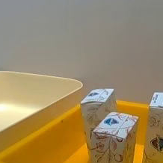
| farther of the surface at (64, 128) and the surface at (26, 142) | the surface at (64, 128) |
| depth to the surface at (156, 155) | 37.6 cm |
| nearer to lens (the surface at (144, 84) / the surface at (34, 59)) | the surface at (144, 84) |
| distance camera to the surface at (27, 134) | 40.6 cm |
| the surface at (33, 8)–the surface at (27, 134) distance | 28.5 cm |
